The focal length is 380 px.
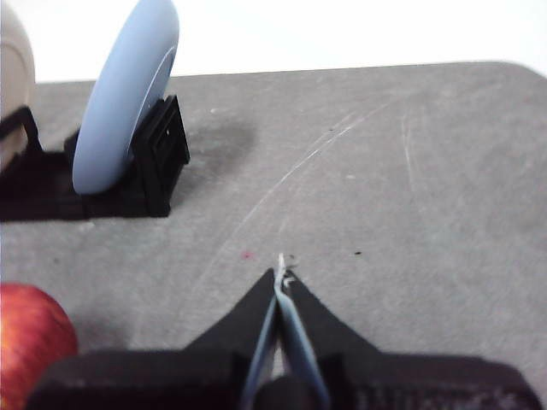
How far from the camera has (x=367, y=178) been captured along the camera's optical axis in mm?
406

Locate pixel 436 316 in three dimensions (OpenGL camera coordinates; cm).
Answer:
(10.4, -7.5, -25.8)

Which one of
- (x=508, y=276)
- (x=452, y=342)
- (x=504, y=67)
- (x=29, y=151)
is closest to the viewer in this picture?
(x=452, y=342)

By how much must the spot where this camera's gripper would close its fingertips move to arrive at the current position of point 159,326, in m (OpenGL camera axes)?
(-0.082, -0.057, -0.128)

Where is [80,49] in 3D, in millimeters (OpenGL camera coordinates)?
(-366, 283, -710)

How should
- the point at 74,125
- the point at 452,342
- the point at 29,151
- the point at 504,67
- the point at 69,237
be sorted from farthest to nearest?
1. the point at 504,67
2. the point at 74,125
3. the point at 29,151
4. the point at 69,237
5. the point at 452,342

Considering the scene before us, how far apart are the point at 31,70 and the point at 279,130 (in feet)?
0.96

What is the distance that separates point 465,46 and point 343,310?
624mm

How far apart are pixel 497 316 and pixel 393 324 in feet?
0.23

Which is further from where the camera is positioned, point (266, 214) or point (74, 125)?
point (74, 125)

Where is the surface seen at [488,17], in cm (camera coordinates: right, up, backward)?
(35.7, 32.0, -66.3)

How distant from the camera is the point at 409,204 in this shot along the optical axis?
1.192 ft

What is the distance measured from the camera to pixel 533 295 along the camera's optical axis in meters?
0.27

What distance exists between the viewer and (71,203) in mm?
359

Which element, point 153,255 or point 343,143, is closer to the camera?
point 153,255

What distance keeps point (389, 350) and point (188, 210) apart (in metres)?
0.22

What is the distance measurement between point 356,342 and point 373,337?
0.584ft

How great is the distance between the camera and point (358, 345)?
3.23 inches

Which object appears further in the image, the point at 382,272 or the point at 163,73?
the point at 163,73

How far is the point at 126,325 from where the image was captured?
0.865 feet

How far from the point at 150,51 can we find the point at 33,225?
20.5cm

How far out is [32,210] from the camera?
365mm

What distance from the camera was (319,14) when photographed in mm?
671

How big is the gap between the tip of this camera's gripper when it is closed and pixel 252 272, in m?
0.17

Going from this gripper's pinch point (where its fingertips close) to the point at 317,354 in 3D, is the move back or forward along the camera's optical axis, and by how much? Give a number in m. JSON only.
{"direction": "back", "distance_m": 0.057}

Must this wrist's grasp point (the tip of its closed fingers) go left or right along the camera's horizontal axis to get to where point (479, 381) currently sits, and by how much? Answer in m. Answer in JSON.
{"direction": "right", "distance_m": 0.028}

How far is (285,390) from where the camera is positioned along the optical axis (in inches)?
2.89
